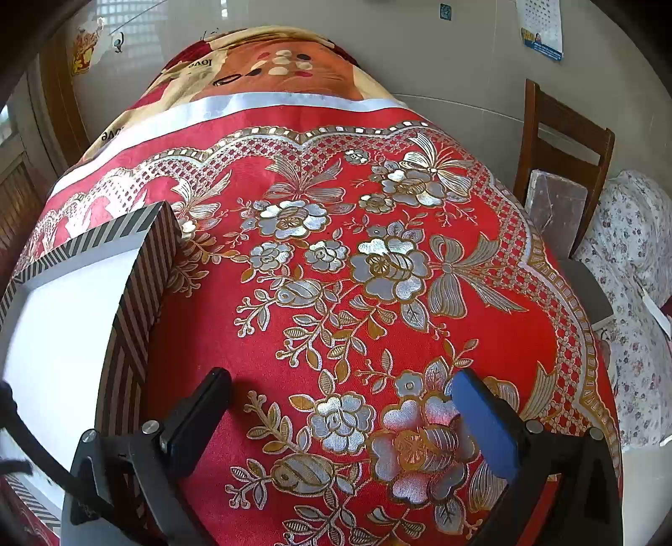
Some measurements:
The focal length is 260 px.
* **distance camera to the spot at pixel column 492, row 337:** 12.2 cm
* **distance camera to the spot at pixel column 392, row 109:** 24.2 cm
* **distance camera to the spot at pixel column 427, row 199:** 18.9 cm
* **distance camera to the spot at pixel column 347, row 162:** 21.7 cm
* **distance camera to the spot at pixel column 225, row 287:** 14.6 cm
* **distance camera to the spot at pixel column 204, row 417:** 7.9 cm
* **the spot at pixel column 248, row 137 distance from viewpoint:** 22.2 cm
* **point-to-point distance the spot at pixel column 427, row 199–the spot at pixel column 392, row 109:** 15.4 cm
